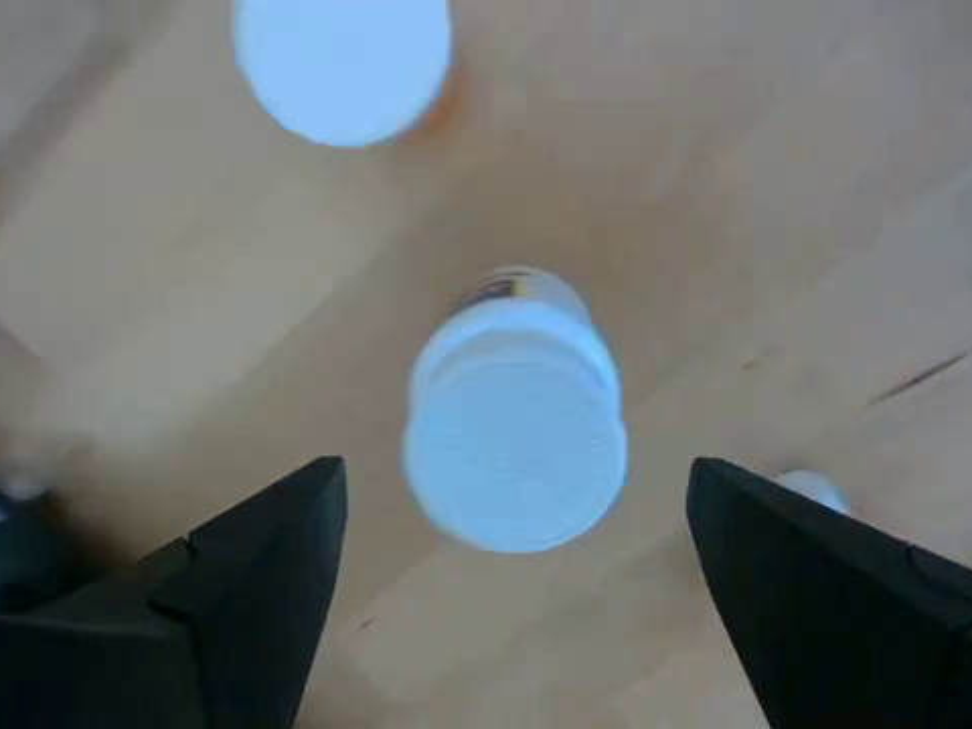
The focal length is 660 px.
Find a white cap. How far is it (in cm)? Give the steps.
Position in the image: (343, 65)
Edges: (241, 73), (444, 73)
Size in pixels = 444 - 241 = 203 px
Actual size: about 4.3 cm
Depth = focal length * actual size / size in pixels = 660 * 4.3 / 203 = 14.0 cm
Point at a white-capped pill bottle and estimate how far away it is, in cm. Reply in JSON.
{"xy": [515, 424], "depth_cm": 12.9}
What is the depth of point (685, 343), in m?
0.216
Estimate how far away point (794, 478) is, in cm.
22.6
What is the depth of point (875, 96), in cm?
18.9
